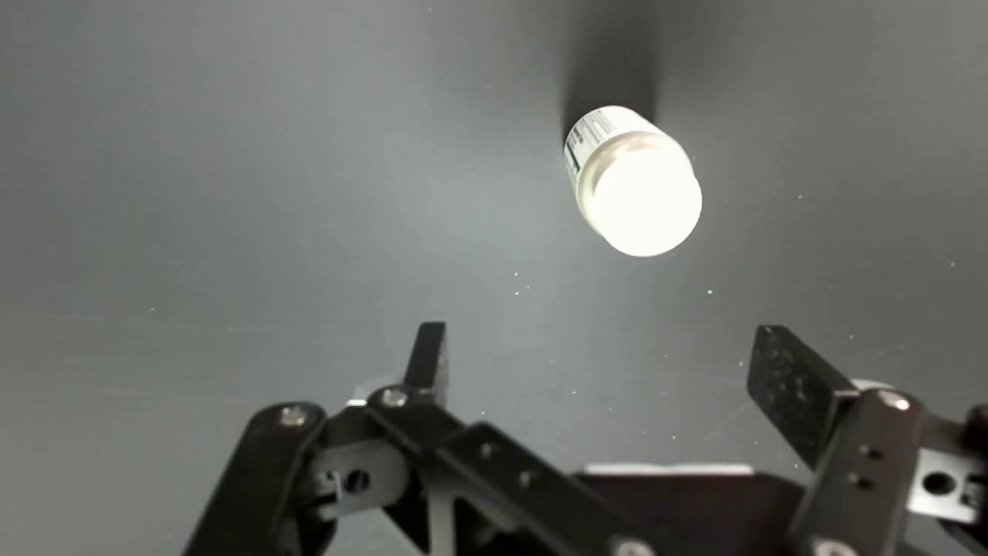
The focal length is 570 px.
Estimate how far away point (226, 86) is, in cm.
31.0
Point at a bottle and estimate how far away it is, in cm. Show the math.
Pixel: (636, 186)
Endpoints: (576, 200), (689, 159)
Size in the image = √((689 - 576)² + (200 - 159)²) = 120 px
Actual size ≈ 4.9 cm
Depth = focal length · actual size / size in the image = 570 · 4.9 / 120 = 23.3 cm
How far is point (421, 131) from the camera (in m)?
0.319
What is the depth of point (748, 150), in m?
0.321
